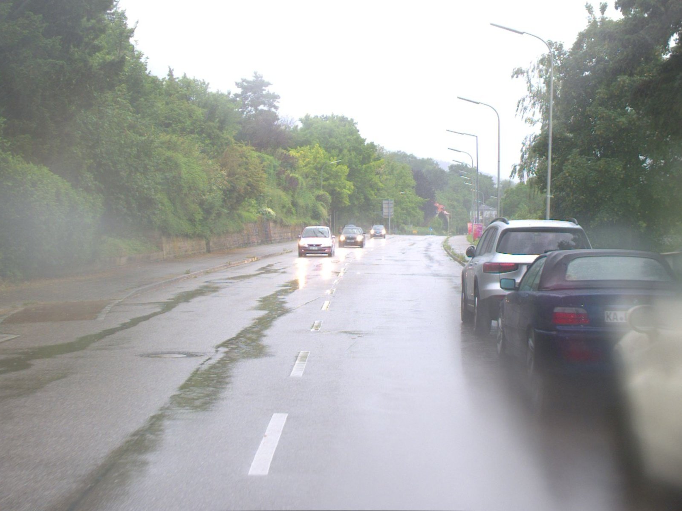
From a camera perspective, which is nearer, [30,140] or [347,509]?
[347,509]

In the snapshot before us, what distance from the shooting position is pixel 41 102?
3768 centimetres

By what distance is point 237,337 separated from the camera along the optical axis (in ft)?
65.9

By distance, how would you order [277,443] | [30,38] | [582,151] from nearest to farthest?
[277,443] < [30,38] < [582,151]

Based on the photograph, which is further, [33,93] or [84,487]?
[33,93]

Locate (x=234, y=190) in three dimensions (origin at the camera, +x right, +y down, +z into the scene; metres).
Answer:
(-5.18, -3.14, 70.99)

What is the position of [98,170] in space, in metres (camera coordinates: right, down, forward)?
(-6.77, -2.36, 40.79)

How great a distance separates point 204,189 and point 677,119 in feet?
112

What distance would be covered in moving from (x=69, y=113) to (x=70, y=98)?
0.41 metres

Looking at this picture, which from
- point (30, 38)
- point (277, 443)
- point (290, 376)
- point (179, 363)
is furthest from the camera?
point (30, 38)

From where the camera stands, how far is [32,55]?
36.4m

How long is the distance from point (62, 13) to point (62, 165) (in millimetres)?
3993

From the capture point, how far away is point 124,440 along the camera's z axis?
34.3ft

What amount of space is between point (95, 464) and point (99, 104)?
3080cm

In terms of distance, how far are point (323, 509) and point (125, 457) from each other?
2.19m

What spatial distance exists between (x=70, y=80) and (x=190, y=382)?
26062 mm

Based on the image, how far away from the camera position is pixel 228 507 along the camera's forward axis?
7944 millimetres

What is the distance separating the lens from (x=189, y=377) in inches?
589

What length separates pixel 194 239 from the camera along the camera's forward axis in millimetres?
63161

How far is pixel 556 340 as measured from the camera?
44.5 ft

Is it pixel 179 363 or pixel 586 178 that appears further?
pixel 586 178

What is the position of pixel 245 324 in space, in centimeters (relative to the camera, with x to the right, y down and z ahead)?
(-149, 108, 2290)

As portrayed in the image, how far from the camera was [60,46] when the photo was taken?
36.6 meters
